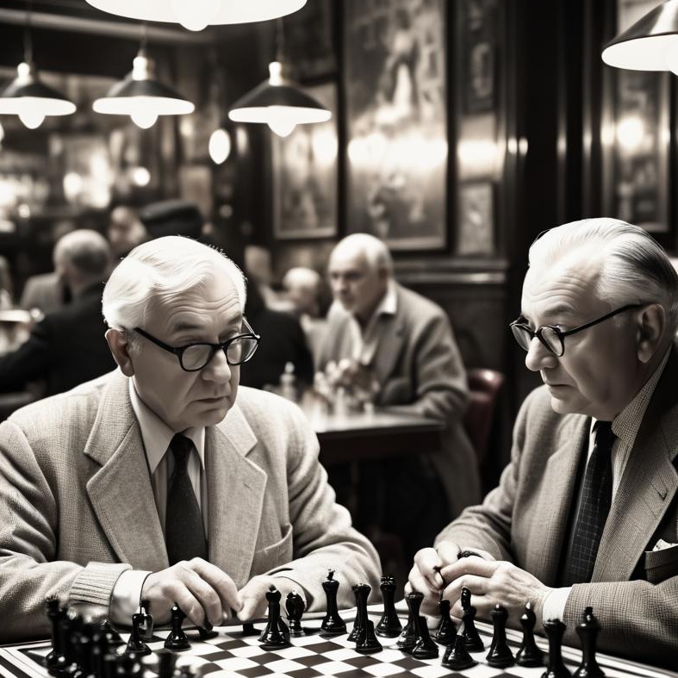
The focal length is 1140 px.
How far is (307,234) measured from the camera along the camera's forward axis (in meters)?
11.3

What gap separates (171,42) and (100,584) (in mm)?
11347

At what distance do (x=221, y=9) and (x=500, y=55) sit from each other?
5.76m

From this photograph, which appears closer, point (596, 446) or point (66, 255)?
point (596, 446)

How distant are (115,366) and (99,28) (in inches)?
314

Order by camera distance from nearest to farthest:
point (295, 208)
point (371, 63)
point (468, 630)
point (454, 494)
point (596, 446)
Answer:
1. point (468, 630)
2. point (596, 446)
3. point (454, 494)
4. point (371, 63)
5. point (295, 208)

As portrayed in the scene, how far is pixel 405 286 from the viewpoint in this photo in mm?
9070

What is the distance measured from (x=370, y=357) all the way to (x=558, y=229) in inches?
147

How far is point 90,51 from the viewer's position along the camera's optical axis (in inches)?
494

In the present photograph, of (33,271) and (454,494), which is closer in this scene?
(454,494)

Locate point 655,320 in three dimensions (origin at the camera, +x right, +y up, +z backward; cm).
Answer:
(67, 4, -239)

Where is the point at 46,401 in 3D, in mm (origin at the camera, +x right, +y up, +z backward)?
(-674, -143, -2646)

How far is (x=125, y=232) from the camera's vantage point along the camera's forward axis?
1159 cm

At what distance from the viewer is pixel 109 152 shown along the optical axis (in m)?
12.7

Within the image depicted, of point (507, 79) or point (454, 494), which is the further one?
point (507, 79)

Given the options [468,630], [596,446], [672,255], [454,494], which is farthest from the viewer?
[672,255]

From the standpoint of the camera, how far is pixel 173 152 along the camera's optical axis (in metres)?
12.9

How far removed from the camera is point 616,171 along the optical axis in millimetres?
7814

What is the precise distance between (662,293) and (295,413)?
98cm

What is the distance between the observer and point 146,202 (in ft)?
42.3

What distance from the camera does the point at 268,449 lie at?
9.07 feet

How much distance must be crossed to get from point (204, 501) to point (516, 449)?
80 centimetres

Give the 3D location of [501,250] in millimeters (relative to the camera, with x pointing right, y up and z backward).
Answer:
(1136, 619, -7936)
